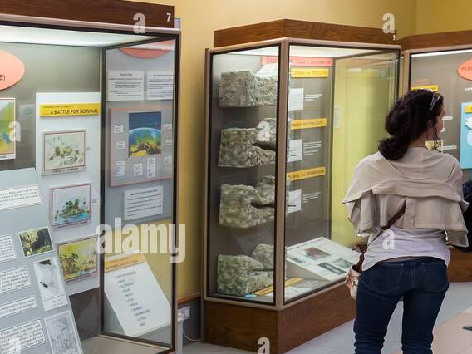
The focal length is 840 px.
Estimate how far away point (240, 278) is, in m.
5.461
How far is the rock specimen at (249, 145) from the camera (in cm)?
536.7
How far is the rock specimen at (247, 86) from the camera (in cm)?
527.7
